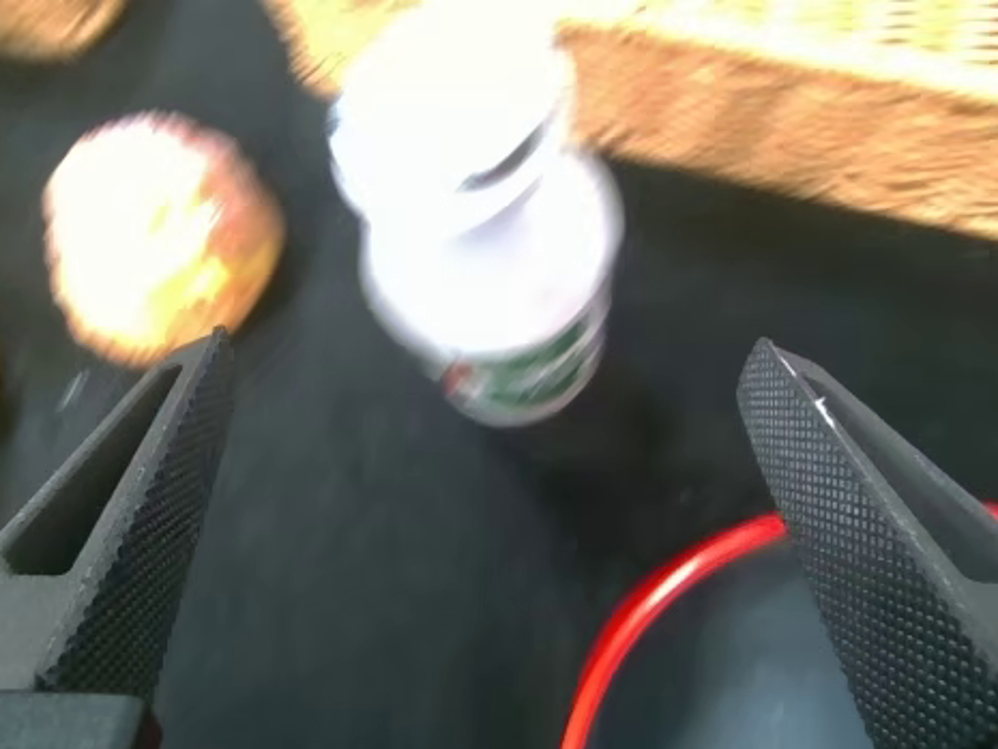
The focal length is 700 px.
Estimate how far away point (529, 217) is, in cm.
11.2
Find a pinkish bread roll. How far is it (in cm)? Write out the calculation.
Pixel: (162, 211)
Edges: (52, 275), (261, 189)
Apparent span = √((261 − 52)² + (275 − 189)²) = 226 px
Physical span ≈ 7.5 cm
Distance from the camera = focal length × physical span ÷ apparent span = 700 × 7.5 ÷ 226 = 23.2 cm
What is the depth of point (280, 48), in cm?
28.0
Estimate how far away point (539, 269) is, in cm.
12.5
